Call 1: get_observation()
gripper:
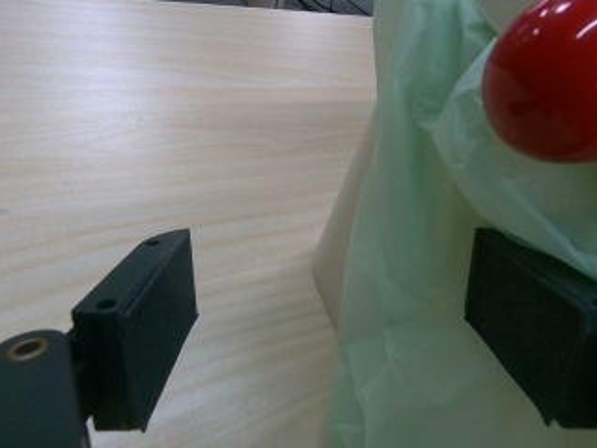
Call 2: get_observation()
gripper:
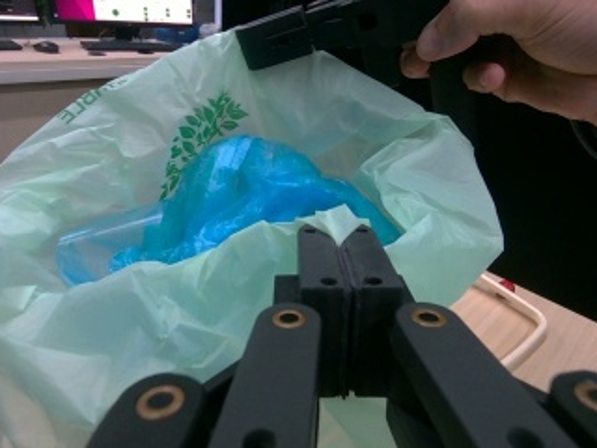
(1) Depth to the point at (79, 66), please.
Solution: 145.3 centimetres or so.
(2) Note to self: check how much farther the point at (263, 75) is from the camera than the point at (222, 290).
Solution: The point at (263, 75) sits 10.3 centimetres further back.
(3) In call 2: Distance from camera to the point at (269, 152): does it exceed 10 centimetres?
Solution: yes
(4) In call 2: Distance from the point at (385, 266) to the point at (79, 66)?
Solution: Somewhere around 168.8 centimetres.
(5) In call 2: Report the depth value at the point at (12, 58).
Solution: The camera is 136.4 centimetres from the point at (12, 58).
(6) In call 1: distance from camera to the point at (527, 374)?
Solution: Depth: 7.8 centimetres.
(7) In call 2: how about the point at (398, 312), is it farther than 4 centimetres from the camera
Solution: yes
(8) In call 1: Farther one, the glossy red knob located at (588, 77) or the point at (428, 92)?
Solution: The point at (428, 92) is more distant.
